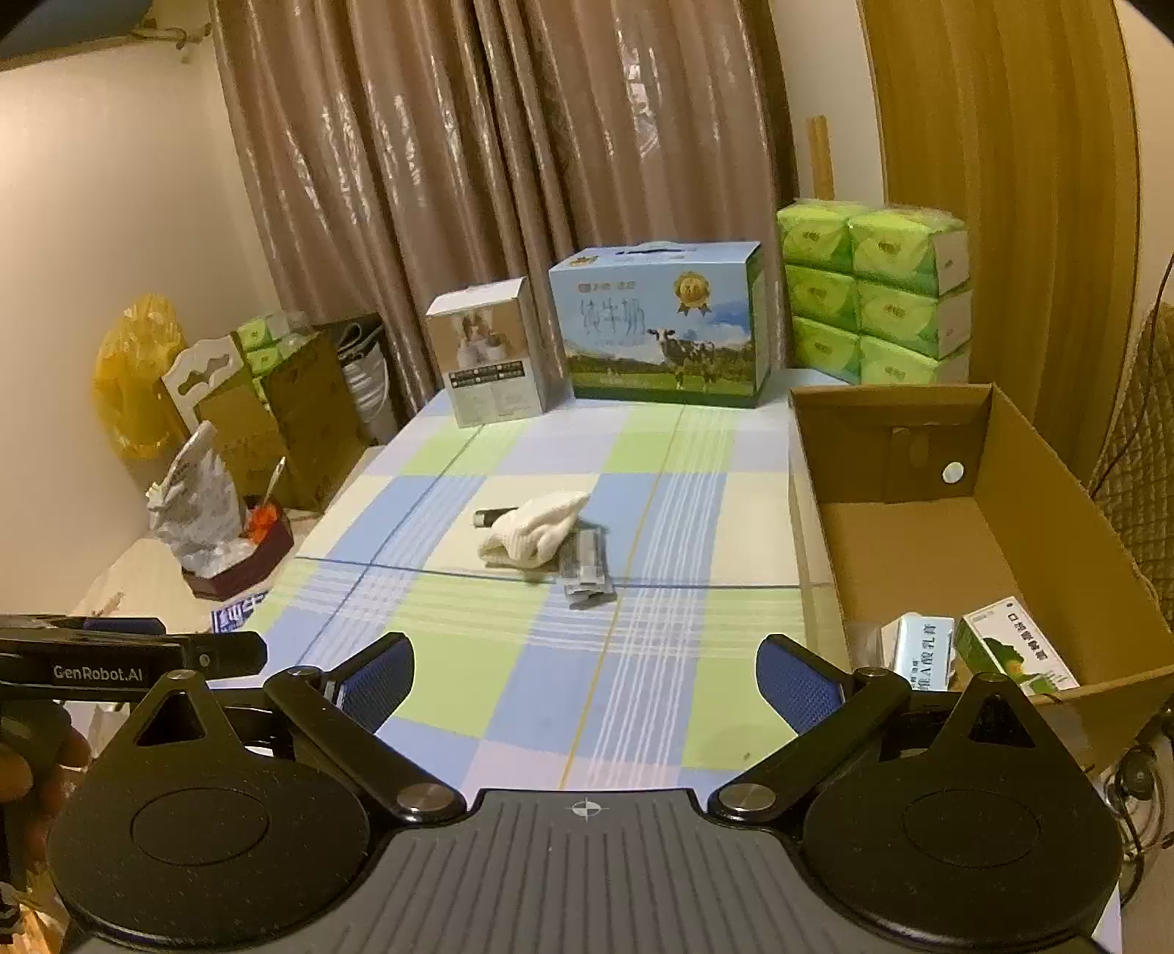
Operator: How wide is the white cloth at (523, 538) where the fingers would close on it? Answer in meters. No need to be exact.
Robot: 0.06
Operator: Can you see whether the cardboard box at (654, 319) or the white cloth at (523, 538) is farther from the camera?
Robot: cardboard box
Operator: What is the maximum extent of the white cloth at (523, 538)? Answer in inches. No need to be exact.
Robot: 4
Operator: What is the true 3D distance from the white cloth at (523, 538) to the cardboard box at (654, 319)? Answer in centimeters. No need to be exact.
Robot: 36
